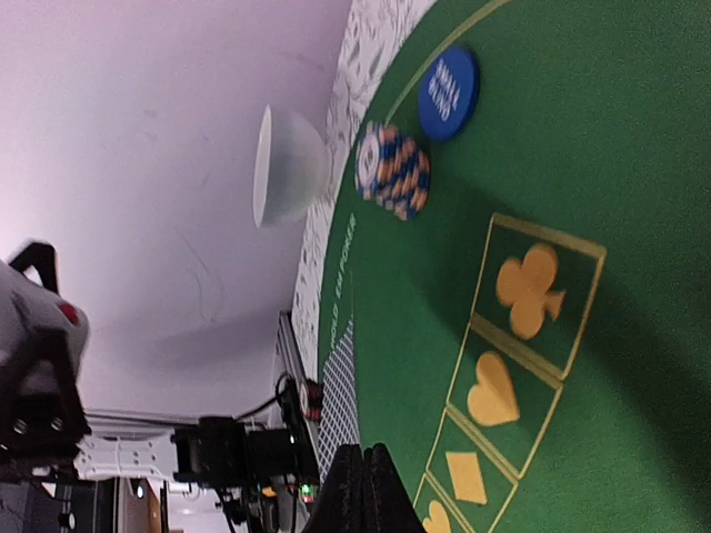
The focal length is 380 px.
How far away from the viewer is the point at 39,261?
0.454ft

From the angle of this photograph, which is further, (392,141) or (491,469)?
(392,141)

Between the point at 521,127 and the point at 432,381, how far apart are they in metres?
0.124

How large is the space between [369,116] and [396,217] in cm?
9.4

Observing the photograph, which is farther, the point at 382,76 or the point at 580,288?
the point at 382,76

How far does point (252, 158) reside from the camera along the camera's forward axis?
1.462 ft

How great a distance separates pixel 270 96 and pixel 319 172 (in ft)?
0.502

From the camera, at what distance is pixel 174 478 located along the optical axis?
35.0cm

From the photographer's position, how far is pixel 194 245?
48.5 centimetres

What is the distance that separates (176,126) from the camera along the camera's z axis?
1.293ft

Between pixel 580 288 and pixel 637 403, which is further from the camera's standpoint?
pixel 580 288

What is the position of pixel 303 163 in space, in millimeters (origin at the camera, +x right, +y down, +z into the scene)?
(-46, -87, 318)

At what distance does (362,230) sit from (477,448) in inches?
6.69

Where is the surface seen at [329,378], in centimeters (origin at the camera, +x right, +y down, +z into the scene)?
(-2.4, 9.9, 32.1)

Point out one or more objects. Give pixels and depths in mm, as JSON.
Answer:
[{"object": "white bowl", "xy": [289, 164], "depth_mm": 309}]

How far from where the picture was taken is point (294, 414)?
1.462 ft

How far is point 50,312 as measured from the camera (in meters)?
0.134

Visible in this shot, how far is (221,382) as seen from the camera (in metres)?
0.642
